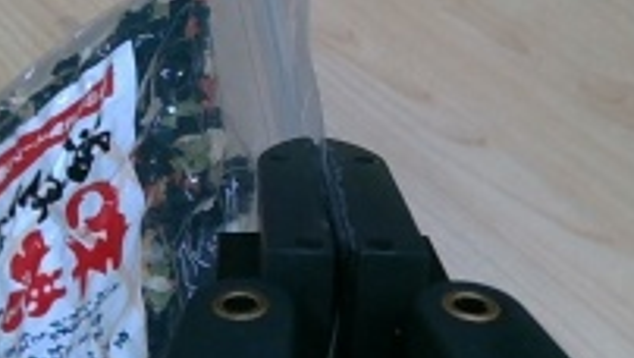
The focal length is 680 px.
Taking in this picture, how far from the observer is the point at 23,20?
0.332 metres

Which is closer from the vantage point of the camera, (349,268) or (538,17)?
(349,268)

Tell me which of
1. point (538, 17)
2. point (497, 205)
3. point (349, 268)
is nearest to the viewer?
point (349, 268)

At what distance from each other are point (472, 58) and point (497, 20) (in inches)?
1.15

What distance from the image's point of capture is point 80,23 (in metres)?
0.333

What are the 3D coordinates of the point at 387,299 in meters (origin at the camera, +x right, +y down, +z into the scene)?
(0.008, 0.014, 0.081)

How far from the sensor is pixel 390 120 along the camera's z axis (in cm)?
30.9

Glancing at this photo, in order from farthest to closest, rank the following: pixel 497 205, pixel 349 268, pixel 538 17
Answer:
pixel 538 17
pixel 497 205
pixel 349 268

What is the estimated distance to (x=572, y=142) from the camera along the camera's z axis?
0.308 meters

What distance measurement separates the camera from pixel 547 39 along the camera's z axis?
33.9cm

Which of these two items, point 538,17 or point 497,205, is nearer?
point 497,205

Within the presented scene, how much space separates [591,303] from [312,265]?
21.9 cm

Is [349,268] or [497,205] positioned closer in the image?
[349,268]

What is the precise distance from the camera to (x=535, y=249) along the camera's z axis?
0.280 m

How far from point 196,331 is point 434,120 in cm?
25.5

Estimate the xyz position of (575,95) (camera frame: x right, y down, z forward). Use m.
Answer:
(0.117, -0.038, 0.322)

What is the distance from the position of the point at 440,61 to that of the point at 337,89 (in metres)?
0.053

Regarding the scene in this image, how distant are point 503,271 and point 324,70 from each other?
121mm

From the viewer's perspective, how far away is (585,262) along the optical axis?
27.8 centimetres

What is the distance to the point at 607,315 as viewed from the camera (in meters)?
0.267

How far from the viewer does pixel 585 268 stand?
0.907 ft

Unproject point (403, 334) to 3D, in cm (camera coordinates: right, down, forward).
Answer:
(1.0, 1.8, 7.9)
